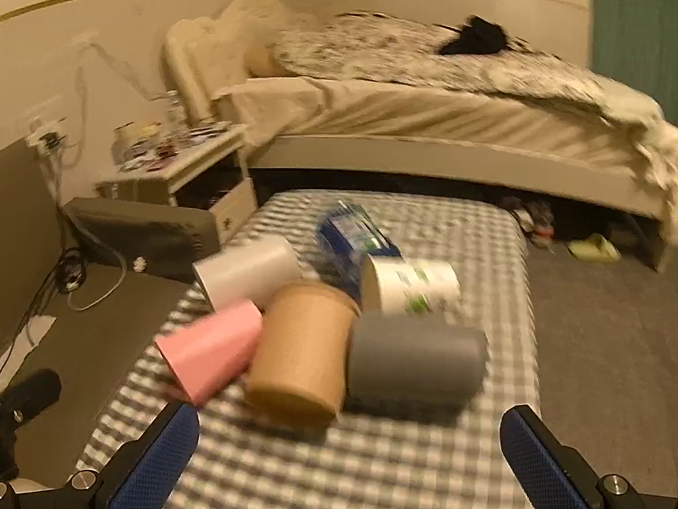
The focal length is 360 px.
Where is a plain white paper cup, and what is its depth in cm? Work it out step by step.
Location: (251, 271)
Endpoints: (205, 296), (296, 254)
Size in the image = √((296 - 205)² + (296 - 254)²) = 100 px
Physical size ≈ 10.2 cm
Depth = focal length · physical size / size in the image = 360 · 10.2 / 100 = 36.7 cm
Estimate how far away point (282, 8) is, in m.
1.683
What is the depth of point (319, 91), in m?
1.193
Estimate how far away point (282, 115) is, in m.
1.261
